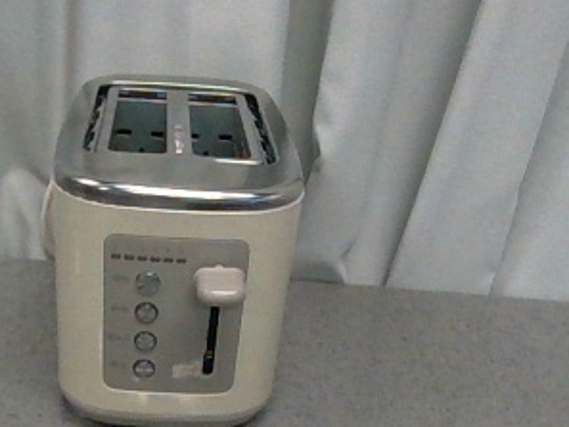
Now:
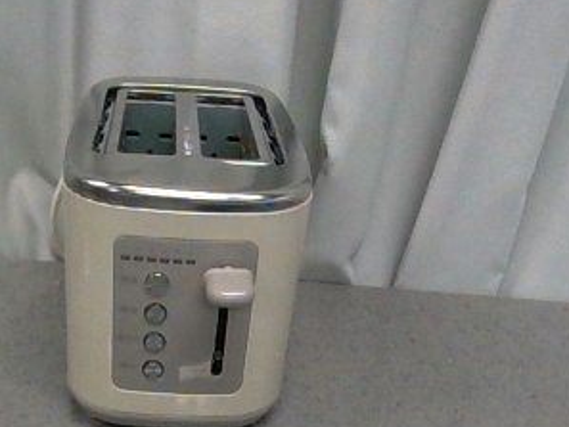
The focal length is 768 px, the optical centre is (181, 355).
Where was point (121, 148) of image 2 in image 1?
[112, 146]
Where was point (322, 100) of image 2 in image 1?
[315, 98]
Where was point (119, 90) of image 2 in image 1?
[111, 88]
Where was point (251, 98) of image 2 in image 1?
[243, 96]
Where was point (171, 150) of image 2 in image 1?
[162, 148]
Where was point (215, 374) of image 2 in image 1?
[206, 373]
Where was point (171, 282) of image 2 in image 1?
[162, 281]
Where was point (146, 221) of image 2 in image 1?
[137, 219]
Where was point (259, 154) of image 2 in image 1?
[251, 152]
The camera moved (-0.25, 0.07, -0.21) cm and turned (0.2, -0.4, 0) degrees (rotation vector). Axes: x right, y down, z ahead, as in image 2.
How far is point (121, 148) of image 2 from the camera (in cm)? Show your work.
Match in image 1: (112, 146)
Lens distortion: small
With the camera's turn undone = (112, 146) rotated by (-0.2, 0.4, 0) degrees = (117, 149)
Shift in x = 117 - 121 = -4 px, too small to triangulate
Depth ≈ 48.6 cm
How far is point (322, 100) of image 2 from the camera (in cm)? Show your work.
Match in image 1: (315, 98)
Lens distortion: small
With the camera's turn undone = (315, 98) rotated by (-0.2, 0.4, 0) degrees = (320, 101)
Shift in x = 320 - 322 = -2 px, too small to triangulate
Depth ≈ 63.9 cm
